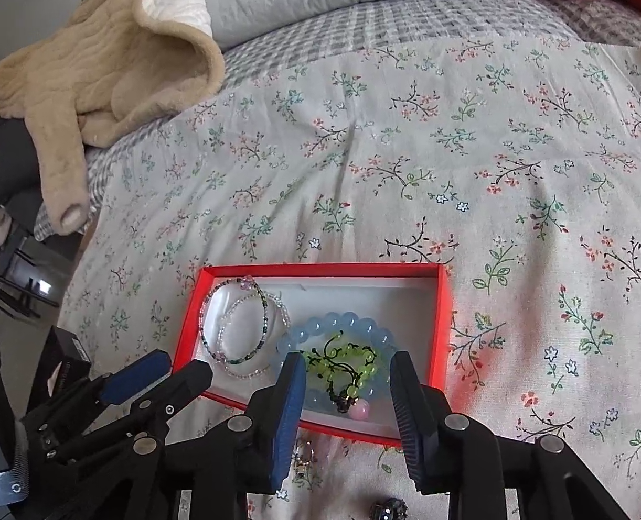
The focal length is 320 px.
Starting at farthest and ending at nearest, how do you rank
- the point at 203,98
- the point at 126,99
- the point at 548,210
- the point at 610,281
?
the point at 126,99
the point at 203,98
the point at 548,210
the point at 610,281

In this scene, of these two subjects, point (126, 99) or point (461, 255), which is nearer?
point (461, 255)

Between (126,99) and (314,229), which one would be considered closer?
(314,229)

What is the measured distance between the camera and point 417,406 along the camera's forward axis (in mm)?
79

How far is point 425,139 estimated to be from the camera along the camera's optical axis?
0.961 feet

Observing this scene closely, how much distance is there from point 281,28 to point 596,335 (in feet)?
2.493

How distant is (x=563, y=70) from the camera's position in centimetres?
23.7

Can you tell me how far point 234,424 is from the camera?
75 millimetres

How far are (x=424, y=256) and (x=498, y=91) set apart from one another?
0.224 meters

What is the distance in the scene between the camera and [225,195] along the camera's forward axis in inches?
15.07

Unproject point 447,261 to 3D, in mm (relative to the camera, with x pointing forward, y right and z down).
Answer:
(214, 89, 0)

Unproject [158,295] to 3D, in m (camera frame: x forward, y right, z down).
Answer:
(0.334, -0.186, 0.038)

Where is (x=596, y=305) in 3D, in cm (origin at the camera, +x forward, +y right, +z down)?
(15.2, 18.0, 2.7)

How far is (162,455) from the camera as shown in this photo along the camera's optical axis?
0.205 ft

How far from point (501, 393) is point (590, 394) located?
62mm

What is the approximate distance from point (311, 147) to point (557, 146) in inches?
10.60

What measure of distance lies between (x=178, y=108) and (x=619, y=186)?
0.581m

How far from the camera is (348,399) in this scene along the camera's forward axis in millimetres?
151

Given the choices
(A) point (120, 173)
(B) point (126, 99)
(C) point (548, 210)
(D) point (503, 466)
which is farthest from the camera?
(B) point (126, 99)

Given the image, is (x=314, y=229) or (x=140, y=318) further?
(x=140, y=318)

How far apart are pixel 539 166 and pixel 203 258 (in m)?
0.332

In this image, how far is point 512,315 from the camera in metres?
0.178

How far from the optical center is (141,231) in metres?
0.418
